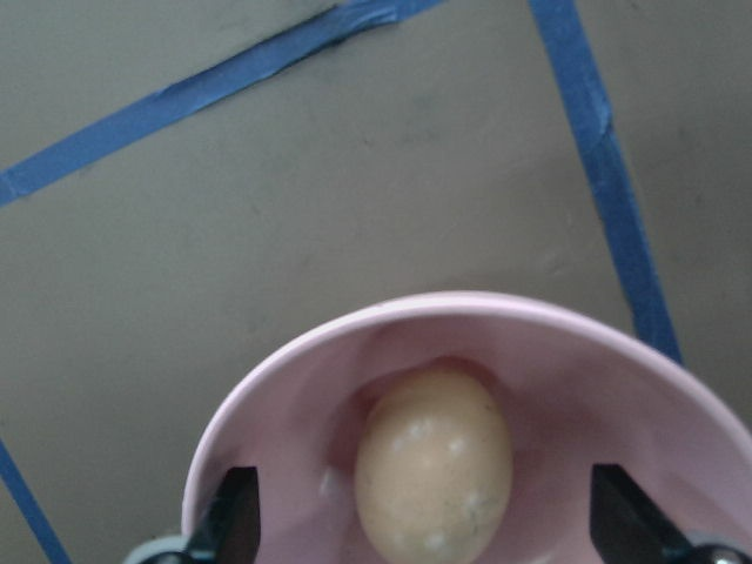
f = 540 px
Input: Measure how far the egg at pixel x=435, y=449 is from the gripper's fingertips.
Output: The fingertips are 0.028 metres from the egg at pixel x=435, y=449.
